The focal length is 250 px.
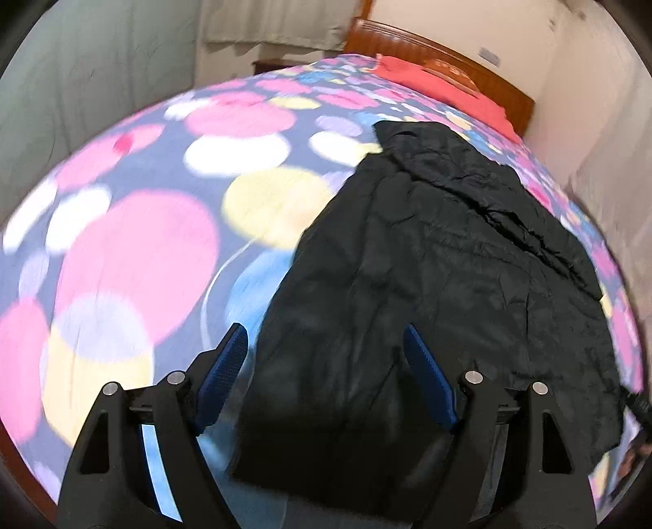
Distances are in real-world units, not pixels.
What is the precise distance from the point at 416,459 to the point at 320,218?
17.6cm

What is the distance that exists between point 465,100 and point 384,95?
2.418ft

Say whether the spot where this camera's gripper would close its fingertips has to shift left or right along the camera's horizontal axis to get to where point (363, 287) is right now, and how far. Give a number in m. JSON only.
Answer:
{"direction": "right", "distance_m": 0.024}

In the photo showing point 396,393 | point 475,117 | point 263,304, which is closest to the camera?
point 396,393

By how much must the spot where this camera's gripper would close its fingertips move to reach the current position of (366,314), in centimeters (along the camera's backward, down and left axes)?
(-1.6, -0.4, -2.4)

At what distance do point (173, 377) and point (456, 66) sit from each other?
6.506ft

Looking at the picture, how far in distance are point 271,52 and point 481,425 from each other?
7.196ft

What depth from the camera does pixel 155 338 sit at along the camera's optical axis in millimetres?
123

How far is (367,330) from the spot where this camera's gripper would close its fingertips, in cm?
2.6

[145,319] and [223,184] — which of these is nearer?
[145,319]

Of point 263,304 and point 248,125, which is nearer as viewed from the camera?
point 263,304

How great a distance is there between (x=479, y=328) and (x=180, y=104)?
558 millimetres

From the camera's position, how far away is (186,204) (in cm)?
19.2

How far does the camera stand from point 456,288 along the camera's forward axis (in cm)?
19.0

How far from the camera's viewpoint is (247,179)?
0.226 meters

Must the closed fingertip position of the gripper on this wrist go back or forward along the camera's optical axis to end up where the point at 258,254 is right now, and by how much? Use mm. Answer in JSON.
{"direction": "forward", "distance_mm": 46}

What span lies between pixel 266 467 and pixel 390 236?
0.597 ft

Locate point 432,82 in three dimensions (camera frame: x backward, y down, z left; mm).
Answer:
(-1010, -981, -573)

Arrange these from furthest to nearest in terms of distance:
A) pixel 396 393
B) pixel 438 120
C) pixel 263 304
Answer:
pixel 438 120 > pixel 263 304 > pixel 396 393

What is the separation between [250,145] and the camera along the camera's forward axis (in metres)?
0.266

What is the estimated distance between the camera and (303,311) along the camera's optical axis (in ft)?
0.430

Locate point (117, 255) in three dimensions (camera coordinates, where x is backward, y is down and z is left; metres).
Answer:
(-0.148, -0.006, 0.165)

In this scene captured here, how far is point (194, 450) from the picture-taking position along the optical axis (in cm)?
4.2

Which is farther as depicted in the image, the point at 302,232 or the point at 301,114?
the point at 301,114

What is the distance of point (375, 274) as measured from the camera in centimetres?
16.9

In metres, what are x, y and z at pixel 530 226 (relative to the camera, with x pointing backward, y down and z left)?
(-0.260, -0.050, -0.282)

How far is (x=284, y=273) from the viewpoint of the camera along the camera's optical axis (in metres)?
0.170
